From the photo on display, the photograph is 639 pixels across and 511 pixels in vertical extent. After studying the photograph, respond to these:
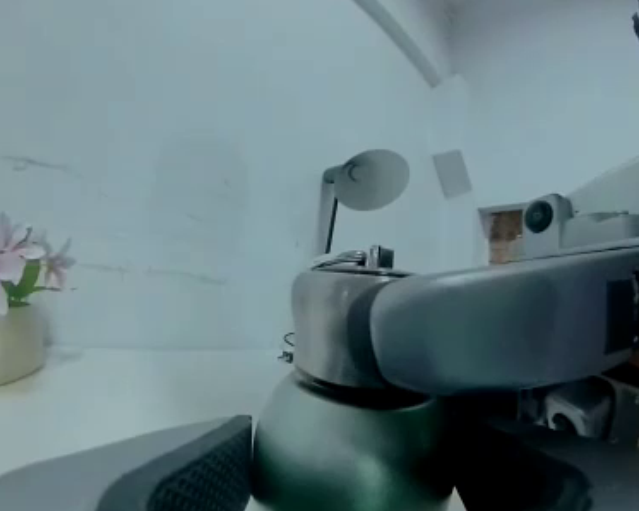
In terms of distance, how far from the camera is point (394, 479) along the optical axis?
0.058m

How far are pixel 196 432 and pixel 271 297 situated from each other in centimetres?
50.6

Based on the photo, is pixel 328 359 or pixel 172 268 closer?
pixel 328 359

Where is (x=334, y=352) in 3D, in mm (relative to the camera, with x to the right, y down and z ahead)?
(4, 29, 75)

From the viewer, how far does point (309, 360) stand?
0.078 meters

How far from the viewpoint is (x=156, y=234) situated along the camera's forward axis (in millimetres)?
440

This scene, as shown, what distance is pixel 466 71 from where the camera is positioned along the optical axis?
47.10 inches

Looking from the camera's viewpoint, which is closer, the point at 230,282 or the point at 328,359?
the point at 328,359

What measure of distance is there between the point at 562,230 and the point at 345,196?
42.6 centimetres

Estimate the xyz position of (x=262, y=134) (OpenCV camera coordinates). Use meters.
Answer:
(-0.134, -0.283, 0.590)

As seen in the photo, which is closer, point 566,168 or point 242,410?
point 242,410

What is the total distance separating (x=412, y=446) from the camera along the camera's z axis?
0.062m

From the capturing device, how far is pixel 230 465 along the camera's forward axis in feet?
0.221

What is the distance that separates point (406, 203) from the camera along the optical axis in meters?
0.927

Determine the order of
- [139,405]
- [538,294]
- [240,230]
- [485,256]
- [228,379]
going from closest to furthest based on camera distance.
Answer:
[538,294], [139,405], [228,379], [240,230], [485,256]

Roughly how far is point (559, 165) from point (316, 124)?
101.9 cm

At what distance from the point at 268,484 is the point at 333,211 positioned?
0.617 metres

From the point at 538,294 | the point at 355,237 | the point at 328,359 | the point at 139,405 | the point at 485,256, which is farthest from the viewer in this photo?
the point at 485,256

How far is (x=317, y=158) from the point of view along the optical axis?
2.247ft

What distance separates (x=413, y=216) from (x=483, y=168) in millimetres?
488

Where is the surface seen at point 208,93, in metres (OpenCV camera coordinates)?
(-0.244, -0.352, 0.513)

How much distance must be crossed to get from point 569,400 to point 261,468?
0.135 metres

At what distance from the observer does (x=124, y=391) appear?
1.189 feet
